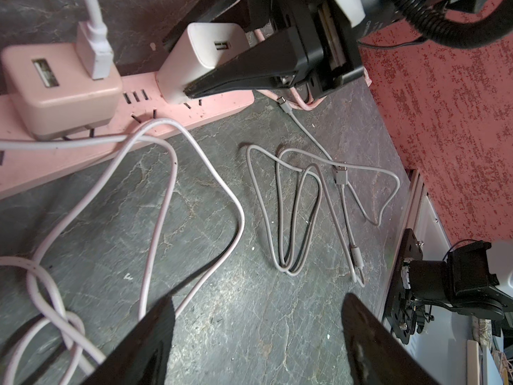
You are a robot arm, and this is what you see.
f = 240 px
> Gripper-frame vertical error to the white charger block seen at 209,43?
In gripper coordinates, the vertical correction needed to align with the white charger block seen at 209,43 is 8.8 centimetres up.
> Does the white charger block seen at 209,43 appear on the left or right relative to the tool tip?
It's left for the white charger block seen at 209,43.
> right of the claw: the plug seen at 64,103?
no
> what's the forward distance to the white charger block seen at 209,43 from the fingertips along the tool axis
Around 10.1 centimetres to go.
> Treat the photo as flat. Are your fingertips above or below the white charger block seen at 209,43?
The fingertips appear below the white charger block seen at 209,43 in the photo.
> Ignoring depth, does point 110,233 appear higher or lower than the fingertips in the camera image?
Point 110,233 is higher in the camera image.
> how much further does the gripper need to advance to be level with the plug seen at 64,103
The plug seen at 64,103: 4.4 centimetres.
